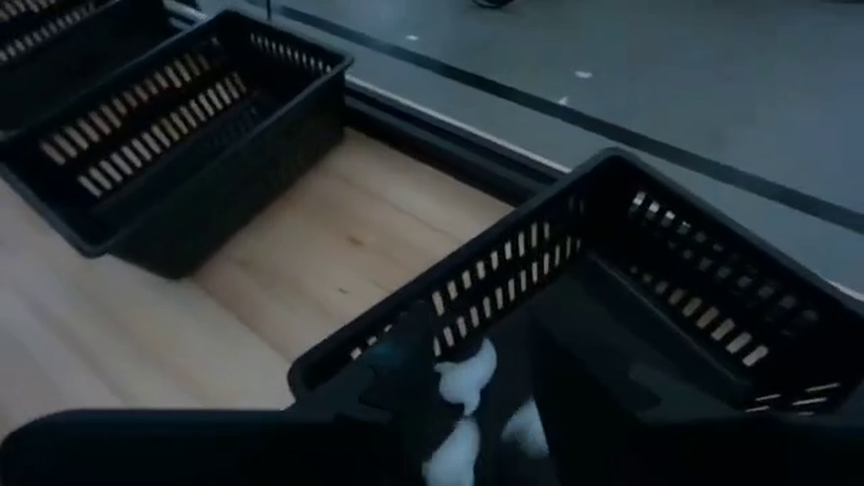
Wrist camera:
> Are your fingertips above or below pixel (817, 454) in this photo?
Above.
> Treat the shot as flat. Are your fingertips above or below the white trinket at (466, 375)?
Above.
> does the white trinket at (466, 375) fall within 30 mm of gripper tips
No.
